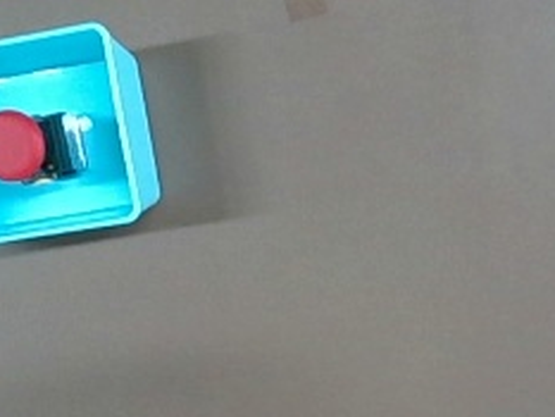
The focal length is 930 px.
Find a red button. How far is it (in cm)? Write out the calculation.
Position in the image: (13, 146)
Edges: (10, 110), (10, 179)
Size in the image = 179 - 110 = 69 px
Real size ~ 3.7 cm
Depth = focal length * real size / size in the image = 930 * 3.7 / 69 = 49.9 cm
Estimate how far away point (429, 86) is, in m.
0.556
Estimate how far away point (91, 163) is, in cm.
57.7
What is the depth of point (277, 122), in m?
0.566
